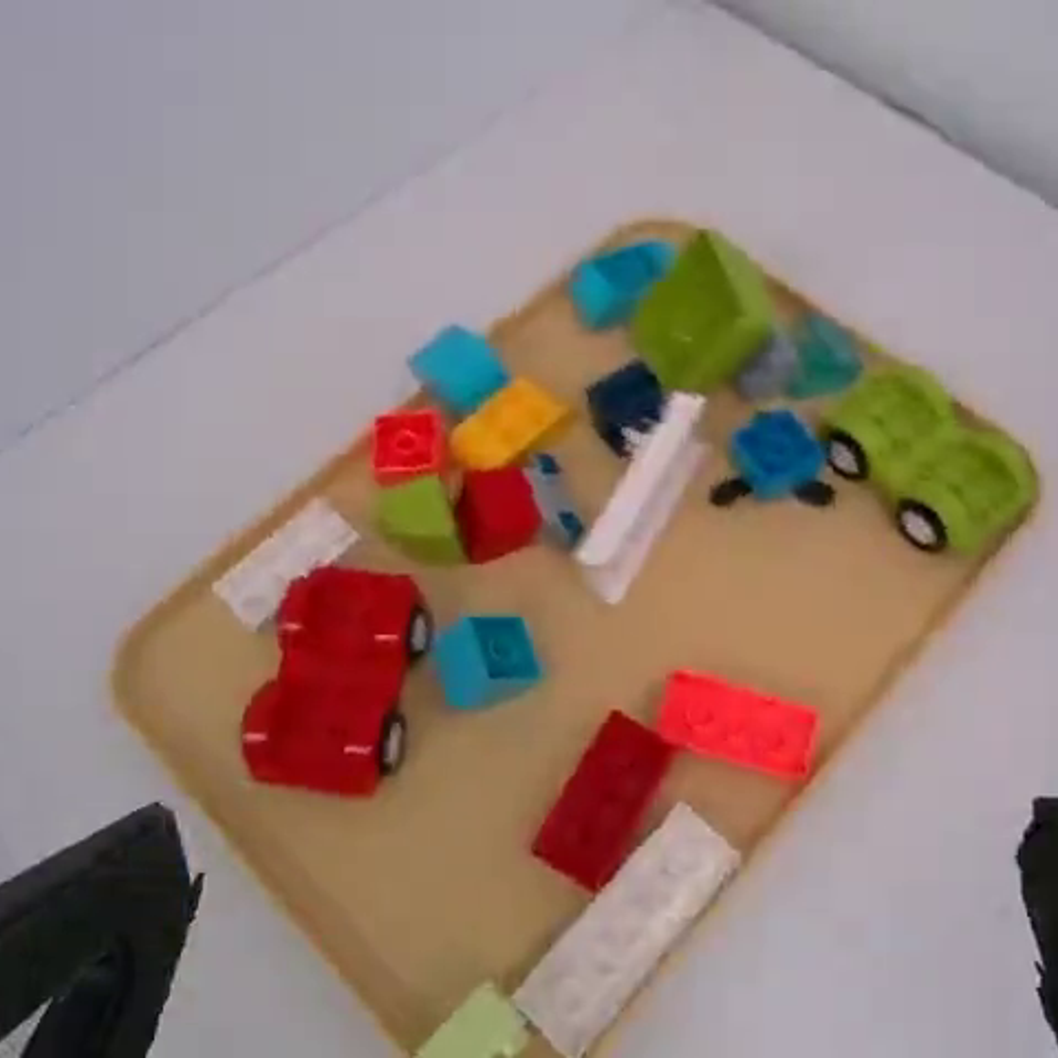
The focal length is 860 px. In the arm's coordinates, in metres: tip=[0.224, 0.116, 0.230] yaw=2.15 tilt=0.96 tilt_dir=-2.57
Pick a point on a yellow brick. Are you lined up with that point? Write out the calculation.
Yellow brick: at (521, 417)
Spot straight below the gripper: (607, 960)
Gap right in the image ≈ -0.039 m
Gap up in the image ≈ 0.236 m
Image right, in the arm's axes = (cos(yaw), sin(yaw)) = (cos(2.15), sin(2.15)) = (-0.547, 0.837)
Image up, in the arm's axes = (-sin(yaw), cos(yaw)) = (-0.837, -0.547)
Move = gap right × image right + gap up × image up = -0.039 × (-0.547, 0.837) + 0.236 × (-0.837, -0.547) = (-0.176, -0.162) m
Target = tip + move = (0.224, 0.116) + (-0.176, -0.162) = (0.048, -0.046) m
Length of the move = √((-0.176)² + (-0.162)²) = 0.239 m
Lined up (within 0.02 m)? 0.239 ≥ 0.02, so no
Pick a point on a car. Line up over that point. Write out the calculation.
Car: at (970, 486)
Spot straight below the gripper: (607, 960)
Gap right in the image ≈ 0.169 m
Gap up in the image ≈ 0.194 m
Image right, in the arm's axes = (cos(yaw), sin(yaw)) = (cos(2.15), sin(2.15)) = (-0.547, 0.837)
Image up, in the arm's axes = (-sin(yaw), cos(yaw)) = (-0.837, -0.547)
Move = gap right × image right + gap up × image up = 0.169 × (-0.547, 0.837) + 0.194 × (-0.837, -0.547) = (-0.255, 0.035) m
Target = tip + move = (0.224, 0.116) + (-0.255, 0.035) = (-0.031, 0.151) m
Length of the move = √((-0.255)² + 0.035²) = 0.257 m
Lined up already (within 0.02 m)? 0.257 ≥ 0.02, so no
